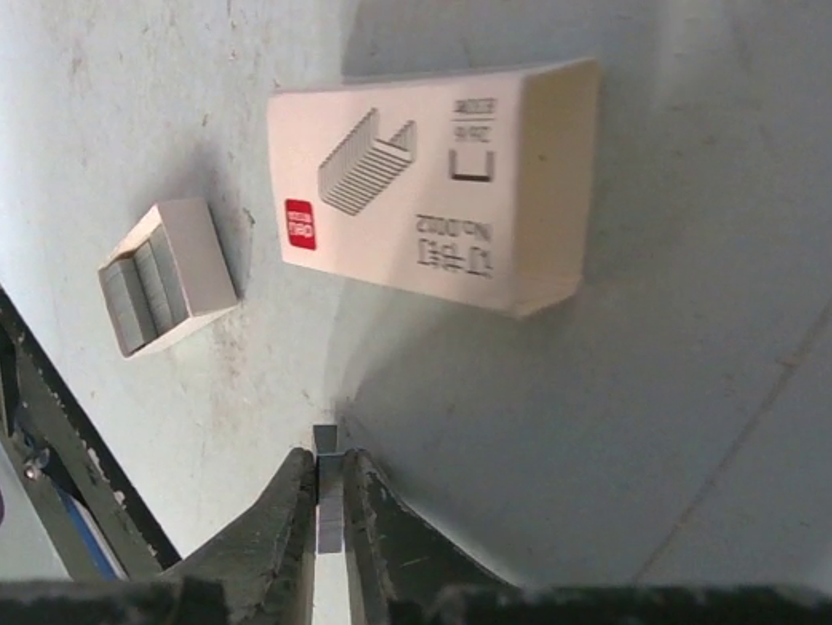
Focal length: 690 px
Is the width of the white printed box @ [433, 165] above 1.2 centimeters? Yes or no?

Yes.

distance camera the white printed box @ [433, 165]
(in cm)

About 9.2 centimeters from the camera.

